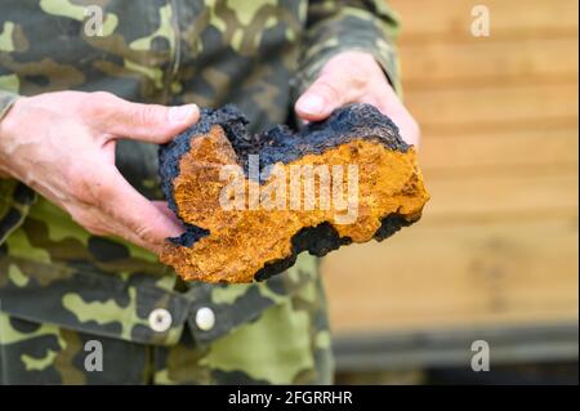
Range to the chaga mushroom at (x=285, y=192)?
Its depth is about 99.9 cm.

